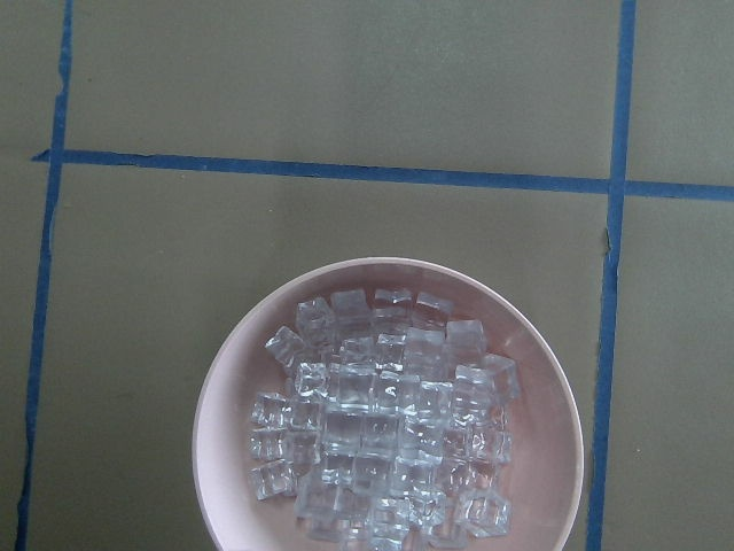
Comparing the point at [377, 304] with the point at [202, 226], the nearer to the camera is the point at [377, 304].
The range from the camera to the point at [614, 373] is 36.1 centimeters.
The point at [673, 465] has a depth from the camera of 35.7 centimeters.
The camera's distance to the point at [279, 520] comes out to 32.8 centimeters.
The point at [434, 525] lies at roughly 32.2 centimeters from the camera.
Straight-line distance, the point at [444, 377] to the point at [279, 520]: 13.6 centimeters.
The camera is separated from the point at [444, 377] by 32.3 centimeters.
